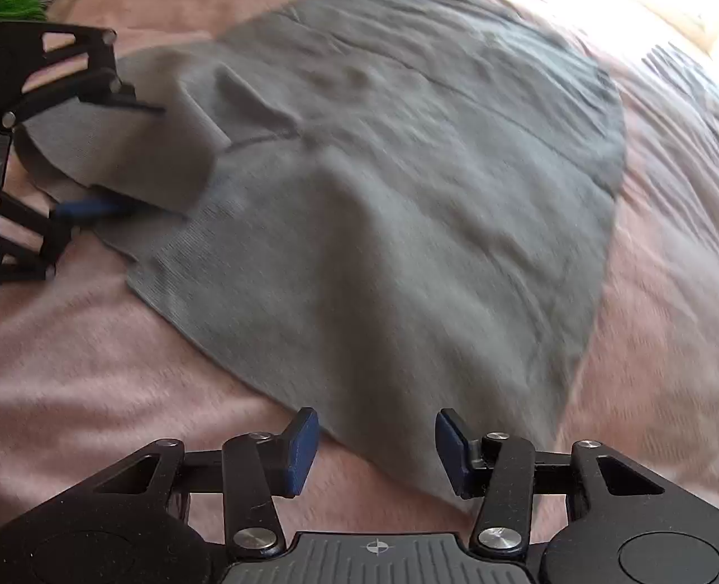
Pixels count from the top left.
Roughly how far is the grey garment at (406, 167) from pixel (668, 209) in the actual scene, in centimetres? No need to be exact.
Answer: approx. 36 cm
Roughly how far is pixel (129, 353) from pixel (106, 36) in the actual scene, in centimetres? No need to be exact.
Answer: approx. 17 cm
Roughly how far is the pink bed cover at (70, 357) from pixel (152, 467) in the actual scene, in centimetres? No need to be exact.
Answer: approx. 15 cm
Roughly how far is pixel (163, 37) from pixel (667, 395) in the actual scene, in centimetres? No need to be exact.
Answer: approx. 68 cm
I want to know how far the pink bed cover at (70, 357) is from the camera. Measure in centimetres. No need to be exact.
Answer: approx. 19 cm
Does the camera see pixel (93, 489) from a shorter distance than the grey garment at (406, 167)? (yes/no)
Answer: yes
